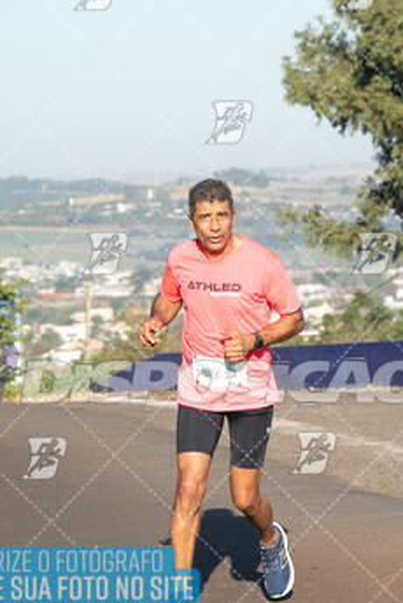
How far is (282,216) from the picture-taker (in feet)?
157

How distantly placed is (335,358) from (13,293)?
7612 mm

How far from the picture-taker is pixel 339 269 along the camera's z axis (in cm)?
4838

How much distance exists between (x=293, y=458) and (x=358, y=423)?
4108mm

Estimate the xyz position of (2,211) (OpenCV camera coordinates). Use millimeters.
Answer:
(-3789, -1720, 25487)

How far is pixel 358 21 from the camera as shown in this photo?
153 ft

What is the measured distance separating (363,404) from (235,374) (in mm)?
15536

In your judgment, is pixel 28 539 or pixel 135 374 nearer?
pixel 28 539

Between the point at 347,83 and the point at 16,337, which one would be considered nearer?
the point at 16,337

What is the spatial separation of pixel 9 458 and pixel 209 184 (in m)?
7.45

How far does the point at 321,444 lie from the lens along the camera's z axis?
14.5 m

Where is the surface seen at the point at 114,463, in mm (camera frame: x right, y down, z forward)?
(-847, 1583, 13075)

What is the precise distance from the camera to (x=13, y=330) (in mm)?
25558

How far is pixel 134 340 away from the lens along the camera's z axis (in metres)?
62.7

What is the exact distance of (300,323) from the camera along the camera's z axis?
6537mm

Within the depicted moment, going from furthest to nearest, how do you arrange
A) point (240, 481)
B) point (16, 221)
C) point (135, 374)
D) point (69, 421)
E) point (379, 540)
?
point (16, 221) → point (135, 374) → point (69, 421) → point (379, 540) → point (240, 481)

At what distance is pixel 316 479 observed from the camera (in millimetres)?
11762

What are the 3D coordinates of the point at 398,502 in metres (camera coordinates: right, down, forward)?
(1.51, 1.54, 10.24)

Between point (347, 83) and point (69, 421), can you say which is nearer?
point (69, 421)

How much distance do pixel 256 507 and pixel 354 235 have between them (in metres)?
41.2

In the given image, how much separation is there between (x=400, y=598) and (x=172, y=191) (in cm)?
3769

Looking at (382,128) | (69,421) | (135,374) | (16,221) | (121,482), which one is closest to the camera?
(121,482)

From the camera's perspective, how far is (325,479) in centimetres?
1175
